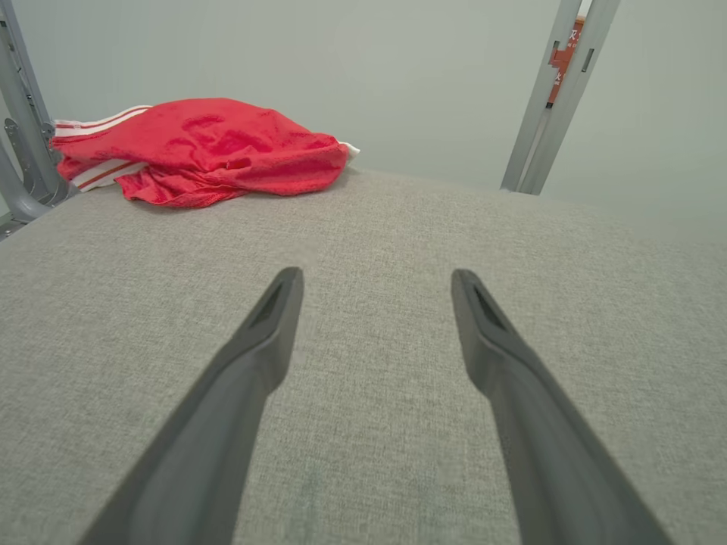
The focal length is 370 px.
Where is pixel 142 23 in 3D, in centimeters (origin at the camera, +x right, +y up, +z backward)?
(-39.4, 44.4, -62.9)

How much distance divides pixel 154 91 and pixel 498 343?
84.4 centimetres

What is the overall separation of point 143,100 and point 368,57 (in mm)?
456

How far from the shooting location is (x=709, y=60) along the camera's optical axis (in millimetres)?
532

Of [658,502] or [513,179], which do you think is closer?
[658,502]

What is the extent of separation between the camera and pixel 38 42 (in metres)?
0.669

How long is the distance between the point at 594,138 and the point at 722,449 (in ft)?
1.963

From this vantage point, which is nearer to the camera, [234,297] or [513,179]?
[234,297]

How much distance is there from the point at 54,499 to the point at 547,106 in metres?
0.757

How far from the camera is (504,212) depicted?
0.360 metres

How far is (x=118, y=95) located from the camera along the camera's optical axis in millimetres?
714

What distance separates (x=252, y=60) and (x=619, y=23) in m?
0.597

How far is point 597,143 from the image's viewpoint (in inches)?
25.06

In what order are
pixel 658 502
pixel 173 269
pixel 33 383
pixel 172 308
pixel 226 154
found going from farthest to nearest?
pixel 226 154 > pixel 173 269 > pixel 172 308 > pixel 33 383 > pixel 658 502

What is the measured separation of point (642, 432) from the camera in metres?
0.187

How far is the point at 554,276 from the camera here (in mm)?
278

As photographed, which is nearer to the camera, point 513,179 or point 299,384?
point 299,384

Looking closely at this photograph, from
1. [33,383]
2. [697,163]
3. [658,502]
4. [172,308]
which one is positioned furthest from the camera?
[697,163]

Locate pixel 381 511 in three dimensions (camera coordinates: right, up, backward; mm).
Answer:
(7, -100, -156)

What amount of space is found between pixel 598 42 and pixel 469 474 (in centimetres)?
66.8

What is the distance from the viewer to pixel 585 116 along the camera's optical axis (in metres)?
0.614

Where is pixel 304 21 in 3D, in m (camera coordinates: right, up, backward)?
(-0.099, 0.419, -0.597)

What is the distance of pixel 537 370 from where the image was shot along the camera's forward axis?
0.237 feet
